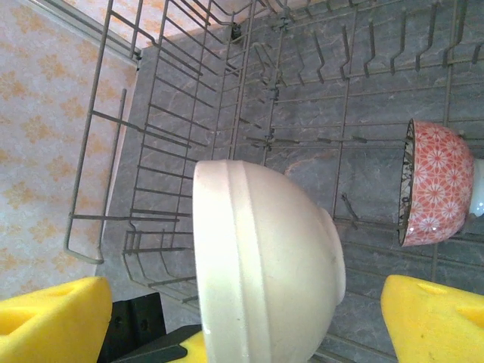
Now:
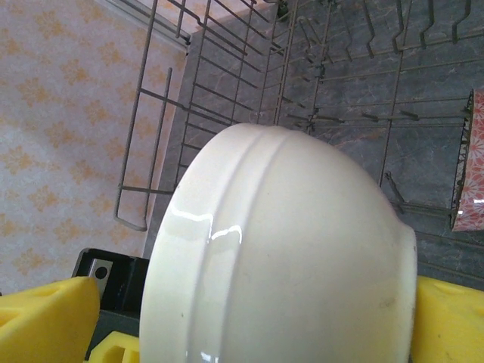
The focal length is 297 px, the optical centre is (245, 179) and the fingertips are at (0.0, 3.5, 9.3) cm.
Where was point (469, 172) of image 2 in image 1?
[414, 195]
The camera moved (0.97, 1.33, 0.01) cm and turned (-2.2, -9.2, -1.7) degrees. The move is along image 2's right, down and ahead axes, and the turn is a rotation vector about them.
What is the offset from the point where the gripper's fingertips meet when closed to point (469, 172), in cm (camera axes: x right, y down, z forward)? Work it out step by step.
In image 1: (414, 195)
Lens distortion: small
Corrected for the turn = (414, 195) rotated by (2.2, 9.2, 1.7) degrees = (483, 191)
Shift in y = 191 − 172 = 19 px
Pixels from centre = 191 − 179 = 12 px
Depth = (focal length × move down − pixels from centre × move ahead) ÷ shift = (297 × 1.33 − 12 × 0.01) ÷ 19 = (395.01 − 0.12) ÷ 19 = 394.89 ÷ 19 = 20.8 cm
Right of the camera ≈ 15.9 cm
Down from the camera ≈ -0.4 cm
Offset = (right, down, depth) − fingertips = (15.9, -0.4, 20.8) − (0.0, 3.5, 9.3) = (15.9, -3.9, 11.5) cm
Would the fingertips close on that exact spot? no
